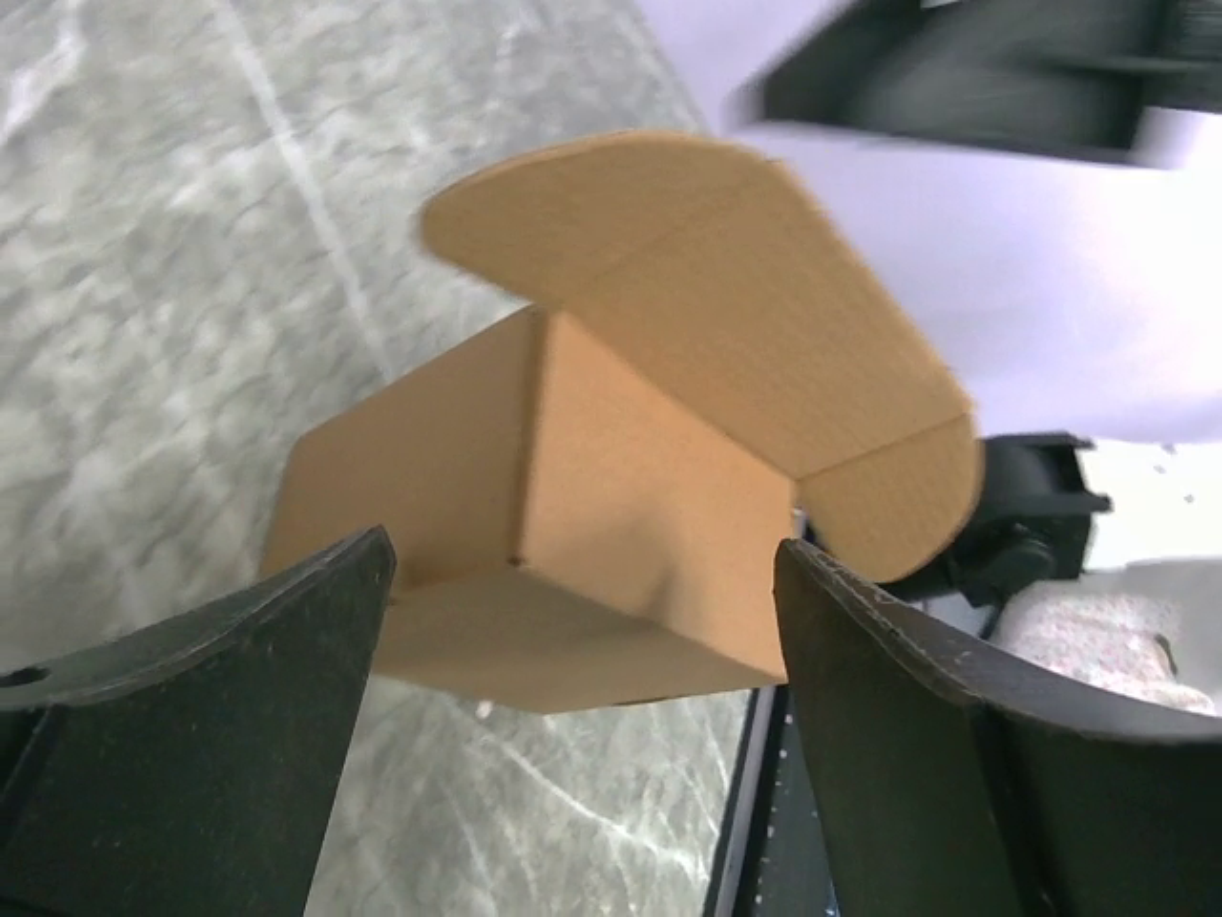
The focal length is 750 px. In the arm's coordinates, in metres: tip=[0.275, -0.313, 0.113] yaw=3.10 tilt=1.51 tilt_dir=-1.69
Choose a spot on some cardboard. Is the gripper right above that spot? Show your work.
Cardboard: pixel (583, 478)
Where the gripper would land: (578, 552)
Error right in the picture ≈ -0.004 m
Error up in the picture ≈ 0.014 m
Picture right, in the arm's axes = (cos(yaw), sin(yaw)) = (cos(3.10), sin(3.10)) = (-0.999, 0.042)
Picture up, in the arm's axes = (-sin(yaw), cos(yaw)) = (-0.042, -0.999)
Move = error right × picture right + error up × picture up = -0.004 × (-0.999, 0.042) + 0.014 × (-0.042, -0.999) = (0.003, -0.014) m
New position = tip + move = (0.275, -0.313) + (0.003, -0.014) = (0.278, -0.327) m
Length of the move = √(0.003² + (-0.014)²) = 0.014 m
Lined up (within 0.02 m)? 0.014 < 0.02, so yes
